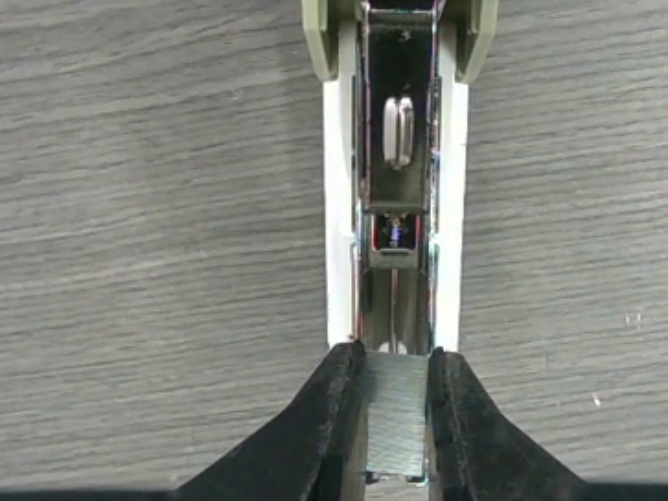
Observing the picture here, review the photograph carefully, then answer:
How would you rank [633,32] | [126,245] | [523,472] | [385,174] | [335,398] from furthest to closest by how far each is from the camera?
1. [126,245]
2. [633,32]
3. [385,174]
4. [335,398]
5. [523,472]

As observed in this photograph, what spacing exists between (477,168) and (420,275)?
0.119ft

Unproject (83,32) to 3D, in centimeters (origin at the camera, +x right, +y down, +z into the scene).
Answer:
(-5.2, -4.6, 17.3)

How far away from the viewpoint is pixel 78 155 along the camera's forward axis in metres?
0.18

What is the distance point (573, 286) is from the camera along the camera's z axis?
0.18m

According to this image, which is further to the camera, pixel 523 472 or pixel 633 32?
pixel 633 32

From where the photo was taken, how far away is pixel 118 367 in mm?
196

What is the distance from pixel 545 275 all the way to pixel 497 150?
32mm

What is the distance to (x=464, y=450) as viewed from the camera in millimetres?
92

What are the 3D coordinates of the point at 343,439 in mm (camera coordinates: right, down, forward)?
(1, 23, 98)

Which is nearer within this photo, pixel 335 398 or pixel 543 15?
pixel 335 398

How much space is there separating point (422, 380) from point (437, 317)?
13 millimetres

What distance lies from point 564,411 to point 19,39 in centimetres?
15.0

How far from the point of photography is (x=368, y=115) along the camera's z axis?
13.8cm

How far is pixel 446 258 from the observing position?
0.15 metres

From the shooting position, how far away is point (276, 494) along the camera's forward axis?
7.9cm

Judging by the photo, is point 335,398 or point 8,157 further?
point 8,157

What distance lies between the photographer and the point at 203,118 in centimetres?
17.6

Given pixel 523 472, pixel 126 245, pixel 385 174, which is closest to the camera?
pixel 523 472

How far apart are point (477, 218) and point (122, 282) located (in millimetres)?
83

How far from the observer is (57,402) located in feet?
0.66

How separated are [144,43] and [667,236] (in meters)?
0.12

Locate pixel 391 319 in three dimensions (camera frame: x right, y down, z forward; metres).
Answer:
(0.012, 0.014, 0.156)
